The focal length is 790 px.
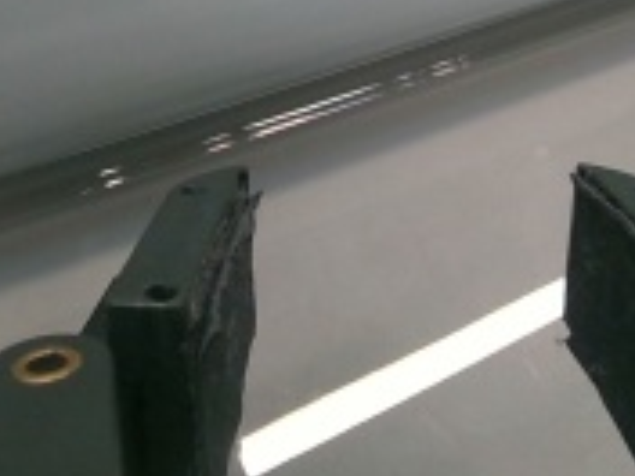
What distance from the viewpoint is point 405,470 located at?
0.13 m

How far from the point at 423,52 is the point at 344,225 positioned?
52 millimetres

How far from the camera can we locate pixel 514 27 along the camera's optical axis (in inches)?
7.54

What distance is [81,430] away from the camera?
0.217 ft

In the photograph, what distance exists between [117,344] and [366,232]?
0.09 m

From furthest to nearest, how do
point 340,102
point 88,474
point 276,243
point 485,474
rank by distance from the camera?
point 340,102
point 276,243
point 485,474
point 88,474

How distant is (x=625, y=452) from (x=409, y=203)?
6.2 cm

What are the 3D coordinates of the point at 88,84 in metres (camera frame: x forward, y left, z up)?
(0.143, 0.042, 0.028)

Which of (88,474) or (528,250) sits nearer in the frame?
(88,474)

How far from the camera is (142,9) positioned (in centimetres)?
13.3

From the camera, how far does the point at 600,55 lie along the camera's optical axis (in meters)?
0.19

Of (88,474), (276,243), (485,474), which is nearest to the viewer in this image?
(88,474)

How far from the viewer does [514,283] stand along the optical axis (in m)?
0.15

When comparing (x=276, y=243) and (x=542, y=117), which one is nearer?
(x=276, y=243)

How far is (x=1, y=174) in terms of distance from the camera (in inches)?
6.00

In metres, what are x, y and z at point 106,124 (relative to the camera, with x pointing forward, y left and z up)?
(0.155, 0.042, 0.023)

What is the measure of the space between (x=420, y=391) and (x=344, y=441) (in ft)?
0.06

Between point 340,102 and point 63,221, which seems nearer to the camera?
point 63,221

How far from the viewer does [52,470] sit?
62 millimetres

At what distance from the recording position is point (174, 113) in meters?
0.16

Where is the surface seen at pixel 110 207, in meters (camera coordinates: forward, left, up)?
(0.156, 0.041, 0.006)

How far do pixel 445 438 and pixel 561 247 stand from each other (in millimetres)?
49
